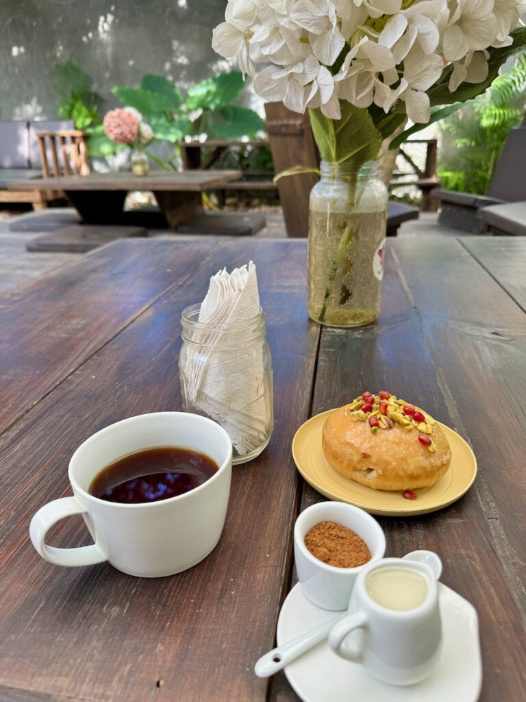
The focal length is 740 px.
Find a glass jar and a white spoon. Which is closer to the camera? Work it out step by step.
Glass jar: at (346, 245), depth ≈ 76.3 cm
White spoon: at (325, 627), depth ≈ 40.4 cm
Depths: 40.4 < 76.3
Closer: white spoon
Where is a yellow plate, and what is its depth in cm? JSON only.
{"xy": [381, 498], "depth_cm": 50.1}
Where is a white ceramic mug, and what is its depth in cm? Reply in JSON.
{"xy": [146, 522], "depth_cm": 42.3}
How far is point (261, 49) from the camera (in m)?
0.611
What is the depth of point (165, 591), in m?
0.443
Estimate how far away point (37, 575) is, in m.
0.458
